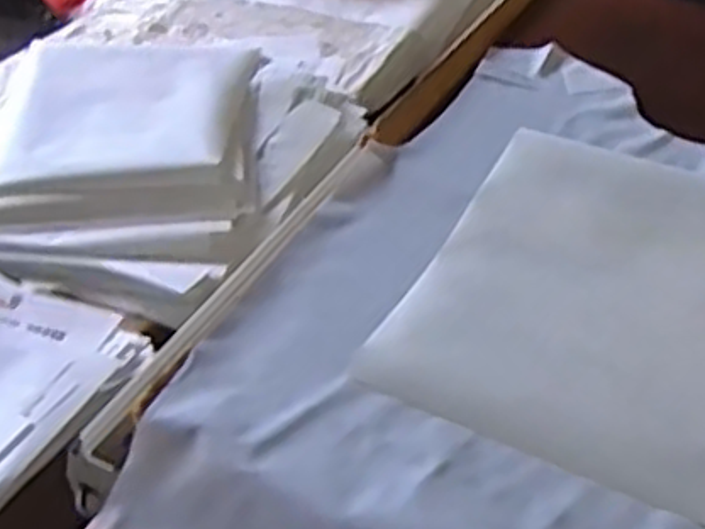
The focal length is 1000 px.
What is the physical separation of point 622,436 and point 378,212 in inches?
11.75

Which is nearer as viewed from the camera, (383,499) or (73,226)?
(383,499)

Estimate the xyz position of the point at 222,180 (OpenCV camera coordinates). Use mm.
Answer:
(-148, -96, 1161)

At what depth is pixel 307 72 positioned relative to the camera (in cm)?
135.8

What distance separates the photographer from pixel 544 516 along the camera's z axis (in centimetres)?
63.8

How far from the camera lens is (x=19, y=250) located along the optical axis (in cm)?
114.5

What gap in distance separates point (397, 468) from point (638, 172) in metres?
0.385

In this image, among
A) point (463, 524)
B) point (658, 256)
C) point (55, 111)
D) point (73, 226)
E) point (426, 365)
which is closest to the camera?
point (463, 524)

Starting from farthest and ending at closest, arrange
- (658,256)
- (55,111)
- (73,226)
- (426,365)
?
(55,111)
(73,226)
(658,256)
(426,365)

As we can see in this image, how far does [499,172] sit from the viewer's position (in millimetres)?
898

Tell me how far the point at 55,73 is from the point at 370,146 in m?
0.575

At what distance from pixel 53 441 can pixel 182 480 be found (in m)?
0.253

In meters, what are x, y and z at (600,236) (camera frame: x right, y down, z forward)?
(0.208, -0.023, 0.831)

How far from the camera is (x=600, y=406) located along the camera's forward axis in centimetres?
70.4

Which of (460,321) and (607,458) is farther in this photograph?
(460,321)

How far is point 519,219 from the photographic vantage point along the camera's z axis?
0.851 m

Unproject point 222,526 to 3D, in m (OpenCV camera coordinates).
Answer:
(-0.088, 0.178, 0.678)

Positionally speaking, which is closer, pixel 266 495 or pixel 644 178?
pixel 266 495

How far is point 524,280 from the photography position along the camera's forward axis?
31.40 inches

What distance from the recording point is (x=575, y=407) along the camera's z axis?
70.4 cm

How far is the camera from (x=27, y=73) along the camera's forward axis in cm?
135.3

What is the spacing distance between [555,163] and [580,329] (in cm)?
20.5

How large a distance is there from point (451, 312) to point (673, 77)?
40.1 cm
